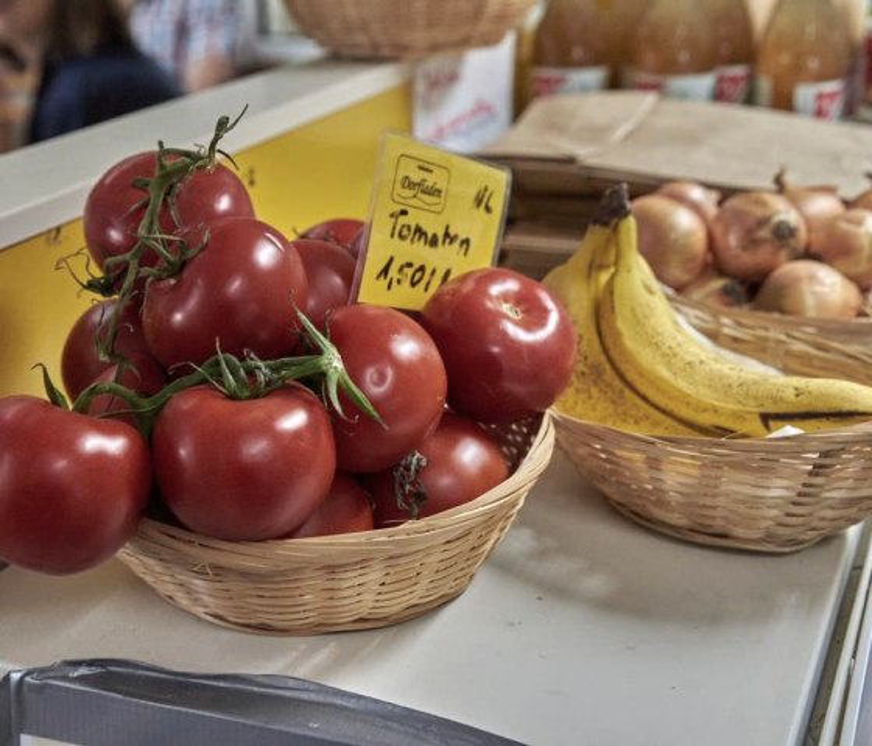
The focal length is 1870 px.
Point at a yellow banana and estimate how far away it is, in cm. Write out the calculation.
Position in the image: (592, 358)
Edge pixels: (587, 229), (622, 429)
Size in pixels = sqrt((622 - 587)^2 + (429 - 229)^2) = 203 px
True size: about 11.8 cm
Depth = focal length * true size / size in pixels = 1870 * 11.8 / 203 = 108.7 cm
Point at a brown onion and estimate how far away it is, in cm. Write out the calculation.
Position in the image: (808, 292)
Edge pixels: (760, 287), (861, 296)
Size in pixels = sqrt((861 - 760)^2 + (296 - 287)^2) = 101 px
True size: about 6.6 cm
Depth = focal length * true size / size in pixels = 1870 * 6.6 / 101 = 122.2 cm
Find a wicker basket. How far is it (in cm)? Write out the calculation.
Position in the image: (340, 559)
Edge pixels: (168, 600), (520, 506)
Size in pixels = sqrt((520 - 168)^2 + (600 - 506)^2) = 364 px
True size: about 17.1 cm
Depth = focal length * true size / size in pixels = 1870 * 17.1 / 364 = 87.8 cm
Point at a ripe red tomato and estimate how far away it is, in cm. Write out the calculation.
Position in the image: (243, 461)
Edge pixels: (154, 463), (335, 458)
Size in pixels = sqrt((335 - 154)^2 + (463 - 458)^2) = 181 px
True size: about 7.9 cm
Depth = focal length * true size / size in pixels = 1870 * 7.9 / 181 = 81.6 cm
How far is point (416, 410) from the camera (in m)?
0.867
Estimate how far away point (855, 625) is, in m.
0.956
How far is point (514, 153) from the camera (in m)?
1.451
